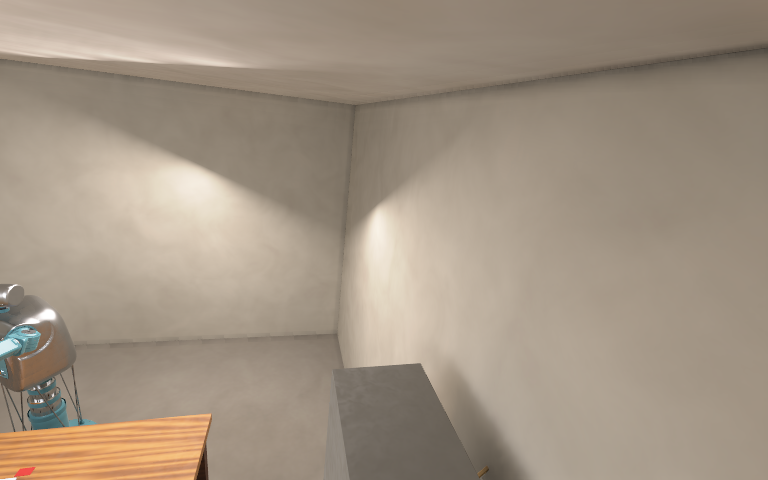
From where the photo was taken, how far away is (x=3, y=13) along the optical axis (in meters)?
0.839

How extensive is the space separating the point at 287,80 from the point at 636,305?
1674 millimetres

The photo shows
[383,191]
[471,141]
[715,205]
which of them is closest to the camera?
[715,205]

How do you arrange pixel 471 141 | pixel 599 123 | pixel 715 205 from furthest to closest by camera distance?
pixel 471 141, pixel 599 123, pixel 715 205

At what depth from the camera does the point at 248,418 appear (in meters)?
2.922

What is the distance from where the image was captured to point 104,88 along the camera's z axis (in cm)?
289.5

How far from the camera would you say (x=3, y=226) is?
3045 millimetres

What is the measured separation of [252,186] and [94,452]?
2323mm

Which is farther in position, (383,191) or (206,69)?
(383,191)

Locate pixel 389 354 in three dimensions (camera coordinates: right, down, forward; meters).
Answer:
(0.033, 0.678, 2.066)

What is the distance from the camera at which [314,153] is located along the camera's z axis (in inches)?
136.47

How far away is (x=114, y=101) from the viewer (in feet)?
9.646

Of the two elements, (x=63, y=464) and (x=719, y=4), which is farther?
(x=63, y=464)

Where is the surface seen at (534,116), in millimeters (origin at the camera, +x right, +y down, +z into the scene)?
(382, -313, 885)

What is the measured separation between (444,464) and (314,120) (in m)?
3.151

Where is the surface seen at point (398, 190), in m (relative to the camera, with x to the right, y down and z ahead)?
(0.082, -0.281, 1.981)

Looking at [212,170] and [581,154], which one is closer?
[581,154]

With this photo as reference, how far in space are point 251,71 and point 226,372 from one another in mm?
2940

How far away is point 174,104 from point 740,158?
11.897ft

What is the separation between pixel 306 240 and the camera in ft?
12.278

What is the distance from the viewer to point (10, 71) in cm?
271.9

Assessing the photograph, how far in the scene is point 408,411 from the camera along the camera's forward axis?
3.202 ft

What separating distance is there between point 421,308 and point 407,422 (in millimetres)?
687
